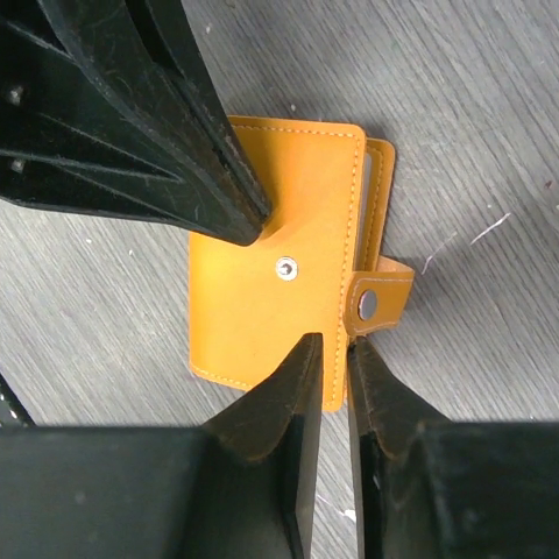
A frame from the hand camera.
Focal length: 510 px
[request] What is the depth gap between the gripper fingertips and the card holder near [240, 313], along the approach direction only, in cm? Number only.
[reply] 3.4
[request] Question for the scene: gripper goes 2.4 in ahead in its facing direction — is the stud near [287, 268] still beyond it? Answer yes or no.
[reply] no
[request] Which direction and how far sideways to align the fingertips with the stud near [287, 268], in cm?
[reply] 1.6 left
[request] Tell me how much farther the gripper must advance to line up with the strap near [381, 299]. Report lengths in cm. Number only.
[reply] 2.8
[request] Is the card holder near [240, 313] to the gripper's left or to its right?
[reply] left
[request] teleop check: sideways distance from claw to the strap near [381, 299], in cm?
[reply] 1.7 right
